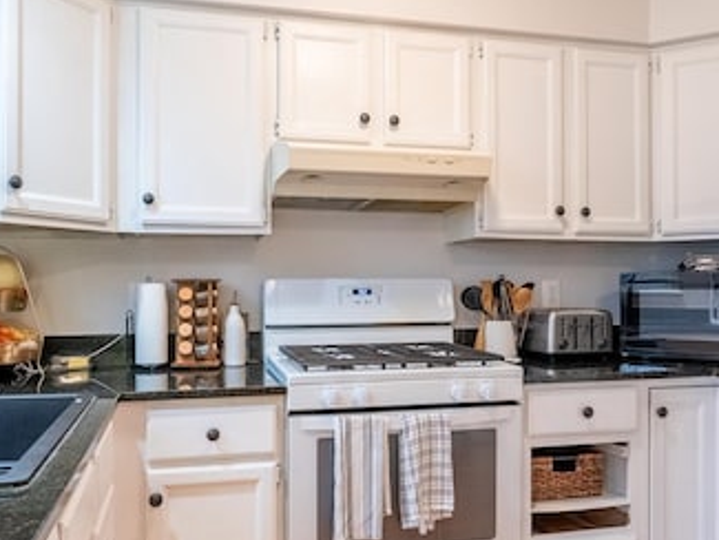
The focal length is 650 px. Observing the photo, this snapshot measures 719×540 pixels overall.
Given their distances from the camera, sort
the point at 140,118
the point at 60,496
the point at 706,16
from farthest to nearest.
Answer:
the point at 706,16 → the point at 140,118 → the point at 60,496

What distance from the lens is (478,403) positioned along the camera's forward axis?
2.02 m

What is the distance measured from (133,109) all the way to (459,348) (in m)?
1.38

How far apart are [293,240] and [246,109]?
541 millimetres

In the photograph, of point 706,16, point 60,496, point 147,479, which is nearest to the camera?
point 60,496

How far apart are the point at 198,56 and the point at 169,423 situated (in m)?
1.23

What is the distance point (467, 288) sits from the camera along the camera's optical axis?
2.73 m

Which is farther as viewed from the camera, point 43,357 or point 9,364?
point 43,357

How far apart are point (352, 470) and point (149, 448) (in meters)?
0.58

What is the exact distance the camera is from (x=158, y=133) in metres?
2.20

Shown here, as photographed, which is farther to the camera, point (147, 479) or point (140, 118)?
point (140, 118)

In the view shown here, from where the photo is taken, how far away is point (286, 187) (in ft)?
7.27

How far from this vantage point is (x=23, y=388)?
1797 mm

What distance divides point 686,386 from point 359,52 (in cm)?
165

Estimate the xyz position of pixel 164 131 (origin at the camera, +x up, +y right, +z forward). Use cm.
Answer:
(46, -65, 221)

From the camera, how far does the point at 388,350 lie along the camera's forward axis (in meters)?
2.31

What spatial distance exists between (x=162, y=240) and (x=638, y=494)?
194 cm

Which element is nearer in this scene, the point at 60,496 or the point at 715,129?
the point at 60,496

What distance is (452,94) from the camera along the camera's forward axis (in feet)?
8.10

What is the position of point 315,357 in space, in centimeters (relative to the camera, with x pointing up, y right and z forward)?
(-29, -15, 212)

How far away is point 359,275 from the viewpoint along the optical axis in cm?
263

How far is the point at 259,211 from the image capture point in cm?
226

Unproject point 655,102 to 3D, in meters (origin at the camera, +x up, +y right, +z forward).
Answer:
(0.65, 1.17, 2.66)
